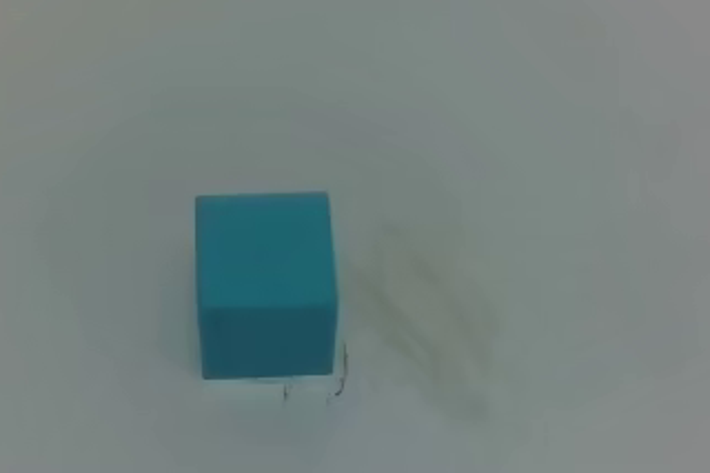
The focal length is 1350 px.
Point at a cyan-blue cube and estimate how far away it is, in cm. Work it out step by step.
Location: (269, 296)
Opposite edges: (267, 194), (267, 378)
Size in the image = 378 − 194 = 184 px
Real size ≈ 5.4 cm
Distance = focal length × real size ÷ size in the image = 1350 × 5.4 ÷ 184 = 39.6 cm
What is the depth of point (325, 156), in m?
0.441
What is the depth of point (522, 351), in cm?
39.9
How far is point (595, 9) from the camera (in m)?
0.476
